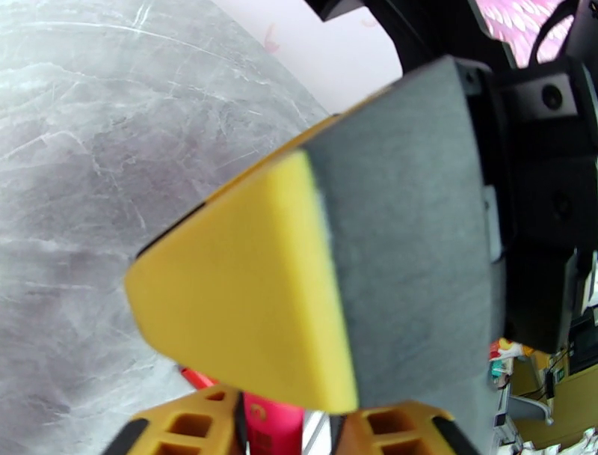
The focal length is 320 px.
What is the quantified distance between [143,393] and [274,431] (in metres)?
0.155

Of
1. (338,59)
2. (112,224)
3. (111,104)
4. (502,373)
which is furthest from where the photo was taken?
(502,373)

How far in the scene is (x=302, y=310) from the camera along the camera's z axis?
34 mm

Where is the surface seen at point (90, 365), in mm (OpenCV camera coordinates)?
(-132, 85, 158)

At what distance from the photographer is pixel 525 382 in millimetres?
1451

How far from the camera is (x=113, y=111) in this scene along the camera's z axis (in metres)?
0.239

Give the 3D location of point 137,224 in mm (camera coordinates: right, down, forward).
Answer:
(-119, -9, 221)

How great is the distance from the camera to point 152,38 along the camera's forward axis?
0.305 m

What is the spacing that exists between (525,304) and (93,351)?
22.3 centimetres

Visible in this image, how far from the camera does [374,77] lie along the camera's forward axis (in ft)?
1.508

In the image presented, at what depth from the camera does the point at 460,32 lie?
66mm

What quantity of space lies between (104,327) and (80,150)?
0.476ft

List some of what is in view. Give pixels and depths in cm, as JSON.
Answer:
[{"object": "slim pink plastic pen", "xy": [269, 426], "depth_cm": 6.7}]

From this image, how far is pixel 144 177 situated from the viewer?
24.0cm

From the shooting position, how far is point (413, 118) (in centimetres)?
3.7

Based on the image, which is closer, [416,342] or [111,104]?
[416,342]

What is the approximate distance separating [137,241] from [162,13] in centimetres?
35.5

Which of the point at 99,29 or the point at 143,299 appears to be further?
the point at 99,29
